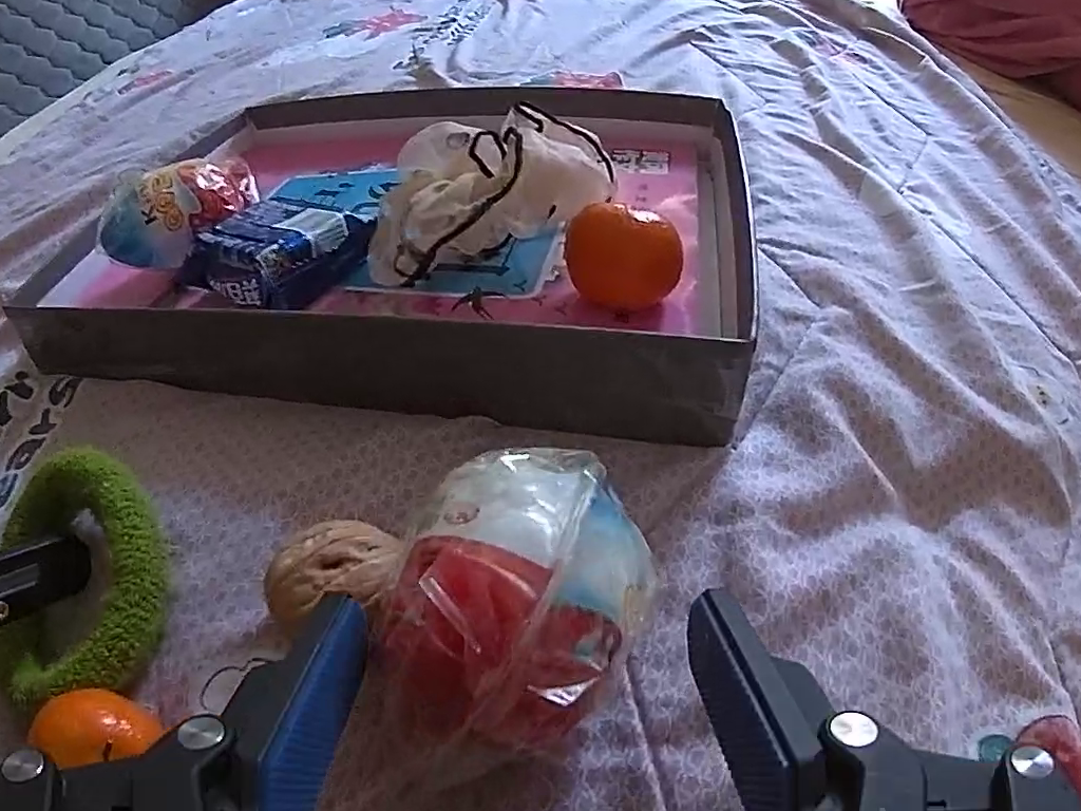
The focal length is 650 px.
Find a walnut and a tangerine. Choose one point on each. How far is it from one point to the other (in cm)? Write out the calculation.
Walnut: at (336, 557), depth ≈ 13.6 cm
Tangerine: at (623, 257), depth ≈ 20.3 cm
Difference across the image ≈ 11.1 cm
Depth difference = 20.3 - 13.6 = 6.7 cm
Straight-line distance = √(difference across the image² + depth difference²) = √(11.1² + 6.7²) = 13.0 cm
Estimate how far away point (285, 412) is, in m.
0.20
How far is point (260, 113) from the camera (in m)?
0.36
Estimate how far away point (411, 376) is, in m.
0.19
